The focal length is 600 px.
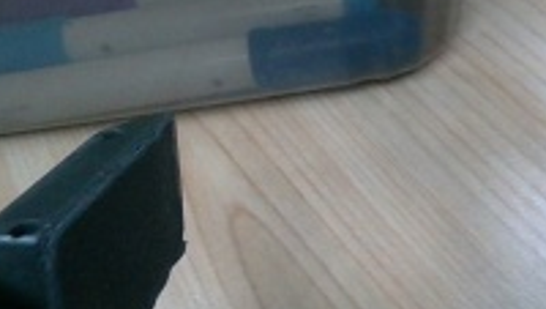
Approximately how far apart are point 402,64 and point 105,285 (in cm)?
11.0

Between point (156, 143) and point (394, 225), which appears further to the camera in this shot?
point (394, 225)

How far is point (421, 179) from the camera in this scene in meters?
0.148

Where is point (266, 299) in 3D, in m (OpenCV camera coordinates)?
(-0.001, 0.033, 0.139)

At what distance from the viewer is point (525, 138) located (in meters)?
0.148

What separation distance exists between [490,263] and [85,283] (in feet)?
0.302

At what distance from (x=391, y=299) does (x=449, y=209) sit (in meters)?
0.027

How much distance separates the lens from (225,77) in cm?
16.8

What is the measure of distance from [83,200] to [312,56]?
0.099m

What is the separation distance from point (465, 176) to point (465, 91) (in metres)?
0.028

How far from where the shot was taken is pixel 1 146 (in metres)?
0.184

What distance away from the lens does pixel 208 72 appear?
168 mm

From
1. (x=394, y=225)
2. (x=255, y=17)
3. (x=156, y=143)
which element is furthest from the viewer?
(x=255, y=17)

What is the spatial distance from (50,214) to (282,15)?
0.346 ft

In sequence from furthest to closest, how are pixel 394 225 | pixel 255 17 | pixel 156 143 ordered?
1. pixel 255 17
2. pixel 394 225
3. pixel 156 143

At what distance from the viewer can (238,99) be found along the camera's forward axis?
173 millimetres

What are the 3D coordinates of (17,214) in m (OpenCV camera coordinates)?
(-0.028, 0.007, 0.071)

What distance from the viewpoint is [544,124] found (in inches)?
5.86

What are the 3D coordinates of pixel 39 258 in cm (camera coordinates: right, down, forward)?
(-2.4, 1.1, 6.7)

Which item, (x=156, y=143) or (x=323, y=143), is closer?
(x=156, y=143)

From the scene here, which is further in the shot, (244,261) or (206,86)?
(206,86)

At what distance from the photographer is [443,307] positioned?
12.8cm

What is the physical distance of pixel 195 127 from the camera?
17.4cm
